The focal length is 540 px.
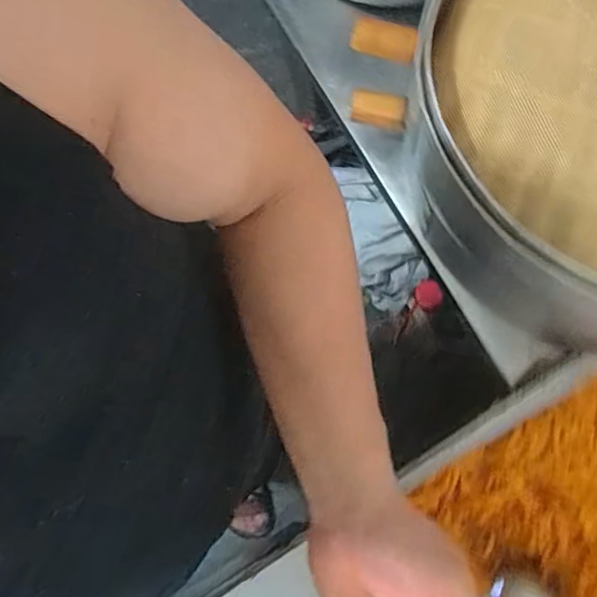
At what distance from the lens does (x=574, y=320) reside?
48.2cm

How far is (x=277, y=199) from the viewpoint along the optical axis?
339 mm

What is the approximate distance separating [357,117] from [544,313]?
1.028 ft

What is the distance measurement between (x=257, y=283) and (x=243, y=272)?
0.041ft

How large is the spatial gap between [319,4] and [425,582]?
0.727 meters

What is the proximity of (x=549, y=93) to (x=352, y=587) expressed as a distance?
460mm

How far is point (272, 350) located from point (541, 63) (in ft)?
1.340

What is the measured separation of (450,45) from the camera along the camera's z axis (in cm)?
52.9

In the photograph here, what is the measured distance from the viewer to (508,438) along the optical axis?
0.490 m

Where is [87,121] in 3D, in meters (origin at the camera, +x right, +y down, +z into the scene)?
(-0.075, -0.067, 0.207)

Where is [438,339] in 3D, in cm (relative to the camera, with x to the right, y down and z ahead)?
(31.8, 8.2, 120.1)

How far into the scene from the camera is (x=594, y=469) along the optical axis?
0.466 metres

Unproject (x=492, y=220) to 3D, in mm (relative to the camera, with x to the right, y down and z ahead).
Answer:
(170, -70, 447)

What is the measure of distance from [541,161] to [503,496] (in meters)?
0.303

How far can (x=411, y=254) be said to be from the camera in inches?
40.16

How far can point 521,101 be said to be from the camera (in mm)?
501

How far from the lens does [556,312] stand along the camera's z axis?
49.2 cm

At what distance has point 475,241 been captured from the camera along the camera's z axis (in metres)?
0.519
